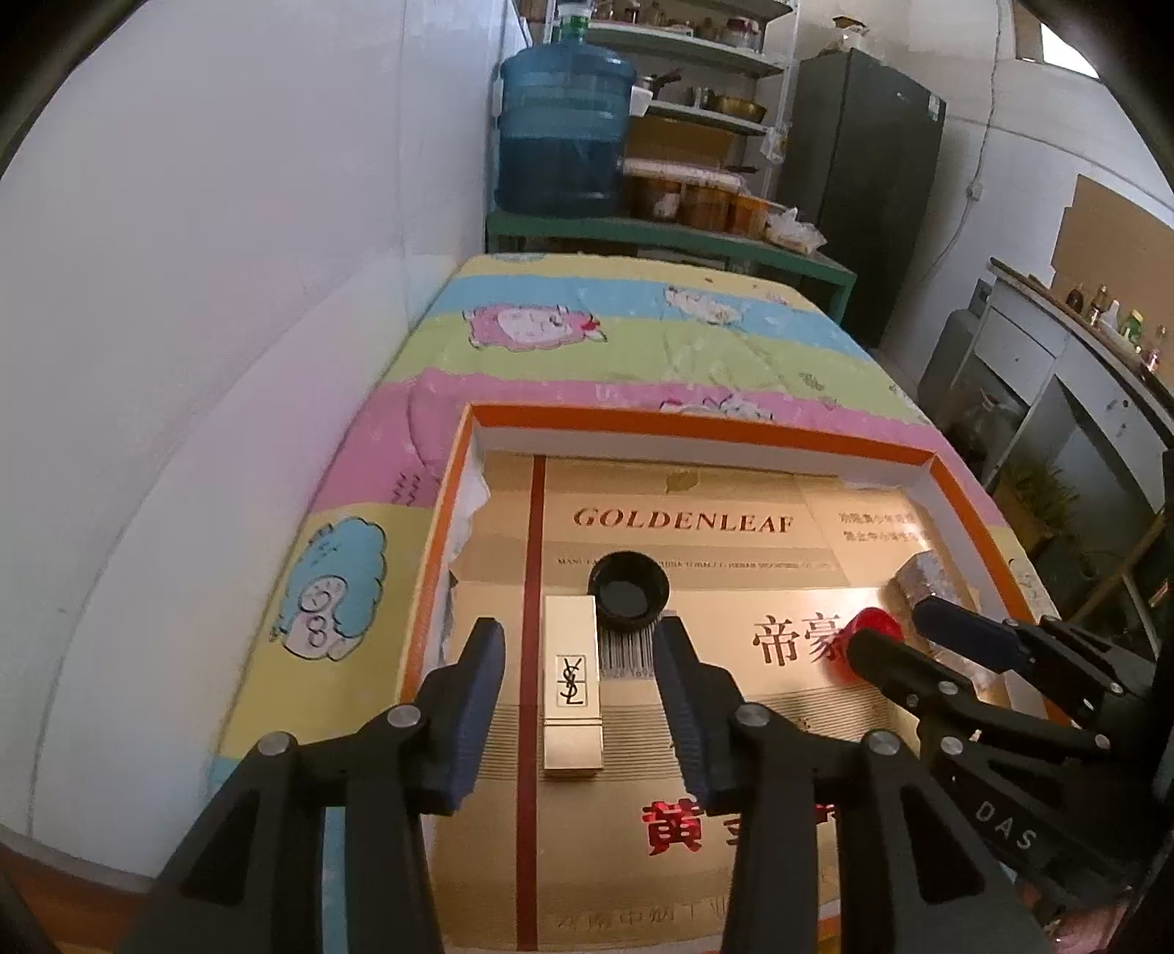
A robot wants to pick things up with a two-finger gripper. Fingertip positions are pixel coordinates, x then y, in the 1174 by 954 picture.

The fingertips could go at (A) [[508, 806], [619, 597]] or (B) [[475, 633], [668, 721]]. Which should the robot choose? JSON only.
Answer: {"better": "B", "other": "blocked"}

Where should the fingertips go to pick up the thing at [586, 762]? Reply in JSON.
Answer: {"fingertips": [[511, 691], [627, 693]]}

